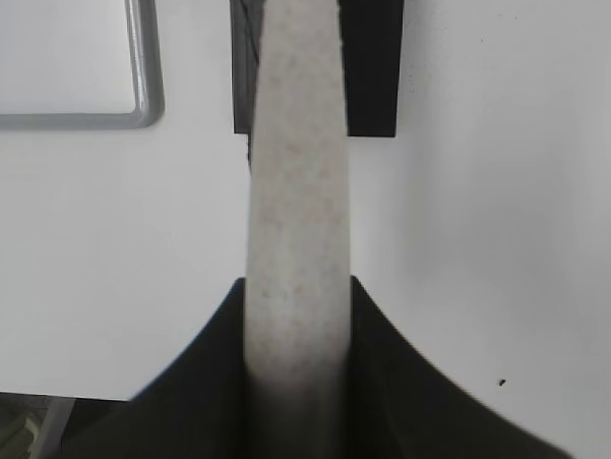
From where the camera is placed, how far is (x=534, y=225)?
0.246 metres

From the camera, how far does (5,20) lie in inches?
8.97

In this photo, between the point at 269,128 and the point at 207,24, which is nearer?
the point at 269,128

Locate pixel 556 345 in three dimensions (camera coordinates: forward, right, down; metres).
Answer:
(0.266, 0.131, 0.060)

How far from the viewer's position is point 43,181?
0.257 metres

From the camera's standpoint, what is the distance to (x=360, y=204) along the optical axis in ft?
0.817

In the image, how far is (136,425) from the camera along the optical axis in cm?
6.5

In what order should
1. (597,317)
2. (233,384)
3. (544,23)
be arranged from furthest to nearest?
1. (597,317)
2. (544,23)
3. (233,384)

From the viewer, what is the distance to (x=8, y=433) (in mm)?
1168

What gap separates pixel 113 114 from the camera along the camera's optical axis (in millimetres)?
238

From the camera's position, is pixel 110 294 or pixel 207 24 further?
pixel 110 294

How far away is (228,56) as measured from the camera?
23.1cm

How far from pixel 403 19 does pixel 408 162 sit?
6.4cm

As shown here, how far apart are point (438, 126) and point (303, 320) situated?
17.7 centimetres

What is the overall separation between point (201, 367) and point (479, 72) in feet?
0.647

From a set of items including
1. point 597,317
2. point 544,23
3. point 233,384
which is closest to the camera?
point 233,384

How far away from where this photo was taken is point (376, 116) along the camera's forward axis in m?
0.232

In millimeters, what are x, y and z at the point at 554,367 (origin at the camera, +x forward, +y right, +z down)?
(270, 132, 73)

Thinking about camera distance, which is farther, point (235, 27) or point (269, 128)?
point (235, 27)

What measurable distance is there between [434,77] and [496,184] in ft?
0.195

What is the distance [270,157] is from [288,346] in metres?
0.031

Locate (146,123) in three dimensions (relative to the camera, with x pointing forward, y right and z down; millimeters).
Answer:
(240, -77, -51)

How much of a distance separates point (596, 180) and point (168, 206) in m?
0.209
